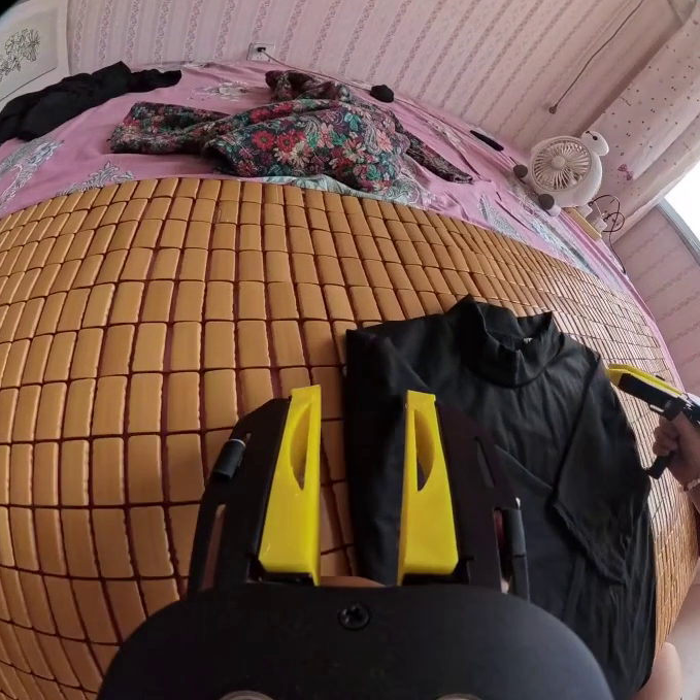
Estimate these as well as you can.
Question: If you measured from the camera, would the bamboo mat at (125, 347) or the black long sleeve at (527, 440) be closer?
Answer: bamboo mat

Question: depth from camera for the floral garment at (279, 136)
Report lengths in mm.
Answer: 280

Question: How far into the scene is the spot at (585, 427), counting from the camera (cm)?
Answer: 26.2

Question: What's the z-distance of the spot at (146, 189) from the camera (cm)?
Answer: 24.2

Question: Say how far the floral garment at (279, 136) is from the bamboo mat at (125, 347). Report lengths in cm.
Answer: 27.5

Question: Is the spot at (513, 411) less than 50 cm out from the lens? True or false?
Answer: true

